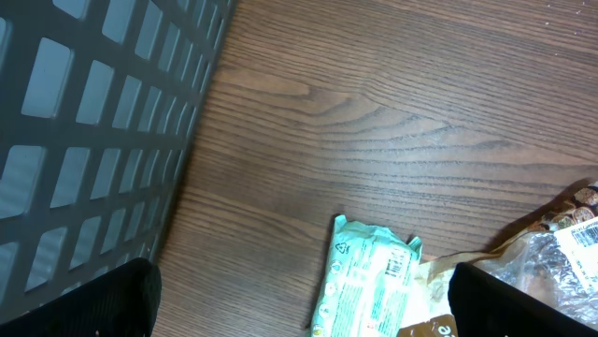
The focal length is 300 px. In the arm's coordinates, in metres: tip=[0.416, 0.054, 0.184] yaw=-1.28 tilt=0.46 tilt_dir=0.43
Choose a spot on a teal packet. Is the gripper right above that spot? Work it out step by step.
Teal packet: pixel (372, 263)
Where the gripper would land: (311, 206)
Gap right in the image ≈ 0.053 m
Gap up in the image ≈ -0.045 m
Image right, in the arm's axes = (cos(yaw), sin(yaw)) = (cos(-1.28), sin(-1.28)) = (0.287, -0.958)
Image up, in the arm's axes = (-sin(yaw), cos(yaw)) = (0.958, 0.287)
Move = gap right * image right + gap up * image up = 0.053 * (0.287, -0.958) + (-0.045) * (0.958, 0.287) = (-0.028, -0.064) m
Target = tip + move = (0.416, 0.054) + (-0.028, -0.064) = (0.388, -0.010) m
Length of the move = sqrt((-0.028)^2 + (-0.064)^2) = 0.070 m
Lined up (within 0.02 m)? 0.070 >= 0.02, so no
